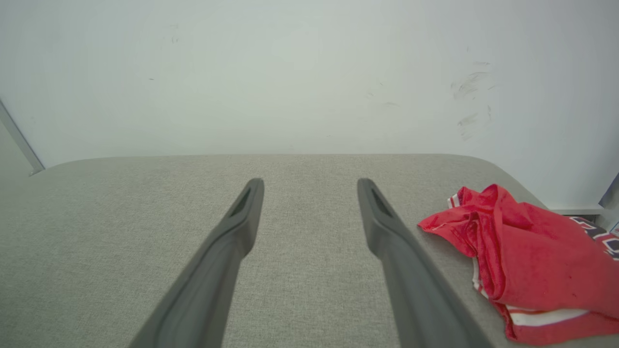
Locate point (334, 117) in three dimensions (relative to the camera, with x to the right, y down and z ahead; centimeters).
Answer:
(7.0, -15.0, 65.0)

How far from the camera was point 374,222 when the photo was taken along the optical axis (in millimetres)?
85

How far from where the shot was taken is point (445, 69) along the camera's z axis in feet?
1.849

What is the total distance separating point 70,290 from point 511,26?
2.926 ft

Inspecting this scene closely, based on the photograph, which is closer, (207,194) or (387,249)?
(387,249)

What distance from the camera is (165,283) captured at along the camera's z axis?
0.848 feet

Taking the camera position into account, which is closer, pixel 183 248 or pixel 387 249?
pixel 387 249

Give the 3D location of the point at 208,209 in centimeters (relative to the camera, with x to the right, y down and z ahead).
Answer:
(-15.4, 5.8, 36.3)

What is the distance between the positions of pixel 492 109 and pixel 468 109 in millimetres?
58

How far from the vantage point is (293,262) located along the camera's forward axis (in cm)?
27.4

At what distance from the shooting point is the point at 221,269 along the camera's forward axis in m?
0.069

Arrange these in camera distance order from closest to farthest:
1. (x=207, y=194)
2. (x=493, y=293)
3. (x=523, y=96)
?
(x=493, y=293), (x=207, y=194), (x=523, y=96)

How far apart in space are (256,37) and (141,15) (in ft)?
0.962

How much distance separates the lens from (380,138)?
0.669 metres

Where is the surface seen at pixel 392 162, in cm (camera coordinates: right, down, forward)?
(17.0, -1.8, 47.8)

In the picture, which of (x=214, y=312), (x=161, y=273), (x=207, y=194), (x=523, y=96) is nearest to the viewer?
(x=214, y=312)

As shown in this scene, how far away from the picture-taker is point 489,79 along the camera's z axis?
0.563m

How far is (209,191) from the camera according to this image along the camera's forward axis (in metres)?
0.406

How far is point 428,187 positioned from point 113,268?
45.9cm

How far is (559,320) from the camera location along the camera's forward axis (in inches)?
7.76

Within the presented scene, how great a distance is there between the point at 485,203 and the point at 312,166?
11.25 inches

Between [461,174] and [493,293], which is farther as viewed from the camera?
[461,174]

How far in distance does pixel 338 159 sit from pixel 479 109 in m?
0.417
